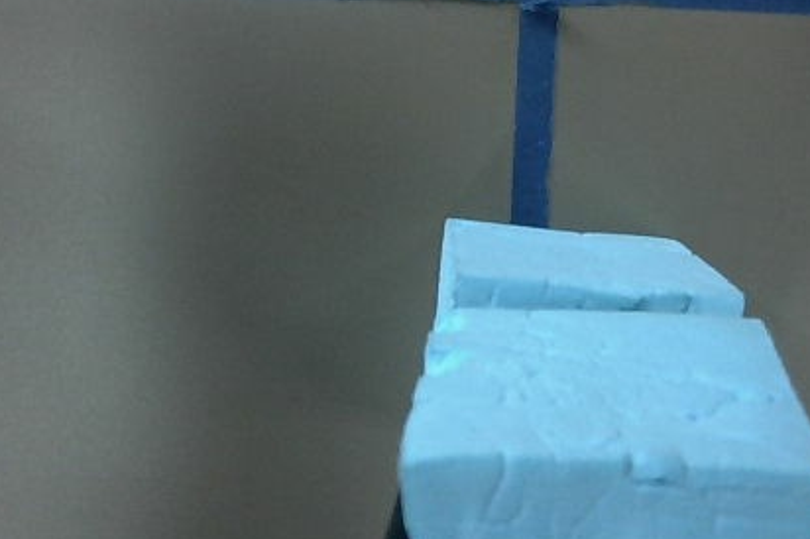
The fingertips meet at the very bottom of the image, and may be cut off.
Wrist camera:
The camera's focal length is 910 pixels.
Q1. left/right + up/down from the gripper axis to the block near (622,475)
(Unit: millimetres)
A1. right: 0mm / up: 24mm

